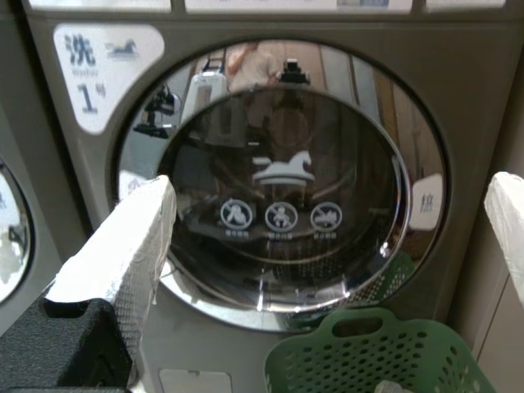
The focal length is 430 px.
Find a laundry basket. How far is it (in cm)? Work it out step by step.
Position in the image: (366, 348)
Opposite edges: (265, 367), (478, 366)
Span in pixels = √((478 − 265)² + (367 − 366)²) = 213 px
Real span ≈ 39.4 cm
Depth = focal length × real span ÷ span in pixels = 430 × 39.4 ÷ 213 = 79.5 cm
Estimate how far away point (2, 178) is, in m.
0.69
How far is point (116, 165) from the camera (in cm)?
65.8
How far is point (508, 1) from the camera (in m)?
0.54
